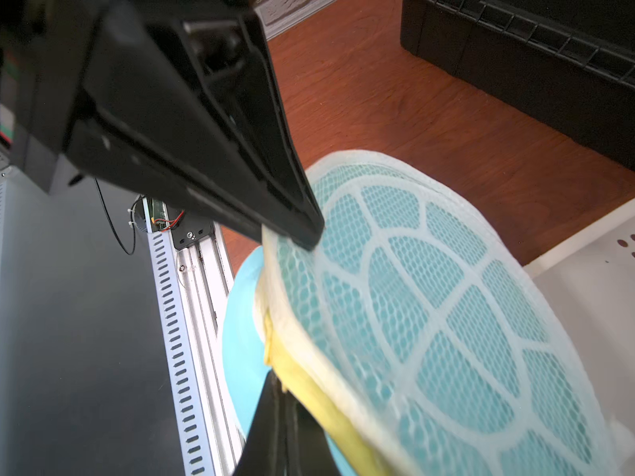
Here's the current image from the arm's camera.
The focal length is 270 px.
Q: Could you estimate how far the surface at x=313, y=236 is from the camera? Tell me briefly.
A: Seen from the camera, the surface at x=313, y=236 lies at a depth of 10.6 cm.
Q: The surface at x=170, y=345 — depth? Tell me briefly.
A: From the lens, the surface at x=170, y=345 is about 36.8 cm away.
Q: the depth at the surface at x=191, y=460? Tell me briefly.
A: The camera sees the surface at x=191, y=460 at a depth of 32.6 cm.
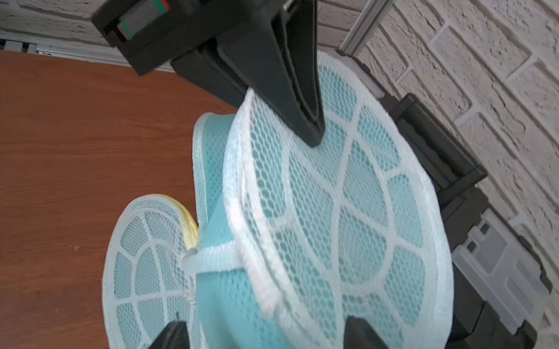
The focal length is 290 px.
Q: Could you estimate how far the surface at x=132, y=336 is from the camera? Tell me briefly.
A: Seen from the camera, the surface at x=132, y=336 lies at a depth of 21.1 cm.
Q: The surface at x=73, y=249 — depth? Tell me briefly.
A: From the lens, the surface at x=73, y=249 is about 31.8 cm away.
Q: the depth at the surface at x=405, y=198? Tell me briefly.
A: The camera sees the surface at x=405, y=198 at a depth of 18.0 cm.
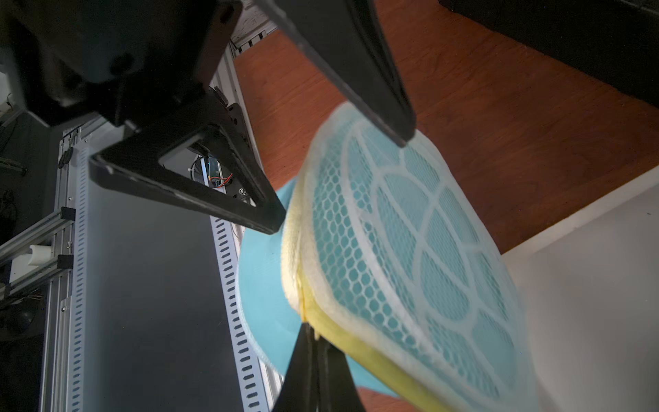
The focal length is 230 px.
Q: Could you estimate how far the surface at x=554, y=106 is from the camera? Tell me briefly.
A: Seen from the camera, the surface at x=554, y=106 lies at a depth of 30.0 cm.
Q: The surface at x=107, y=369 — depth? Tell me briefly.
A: From the lens, the surface at x=107, y=369 is about 42.1 cm away.
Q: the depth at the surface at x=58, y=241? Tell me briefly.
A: The camera sees the surface at x=58, y=241 at a depth of 54.5 cm.
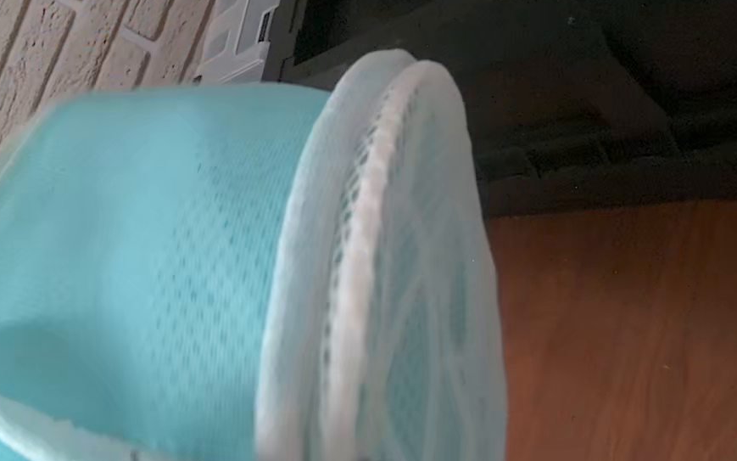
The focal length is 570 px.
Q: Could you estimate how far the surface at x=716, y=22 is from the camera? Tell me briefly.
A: Seen from the camera, the surface at x=716, y=22 lies at a depth of 20.0 cm.
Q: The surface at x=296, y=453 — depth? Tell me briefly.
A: From the lens, the surface at x=296, y=453 is about 8.2 cm away.
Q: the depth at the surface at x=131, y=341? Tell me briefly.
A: The camera sees the surface at x=131, y=341 at a depth of 10.1 cm.
